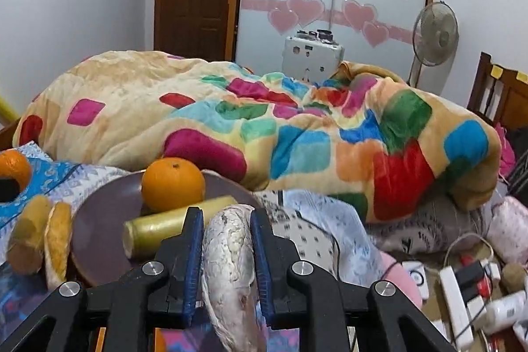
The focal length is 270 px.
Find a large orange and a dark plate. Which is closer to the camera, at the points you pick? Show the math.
Large orange: at (173, 183), depth ≈ 25.7 cm
Dark plate: at (99, 259), depth ≈ 21.1 cm
Comparison: 21.1 < 25.7
Answer: dark plate
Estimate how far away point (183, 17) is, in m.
2.495
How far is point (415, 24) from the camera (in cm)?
115.2
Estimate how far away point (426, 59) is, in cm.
126.2
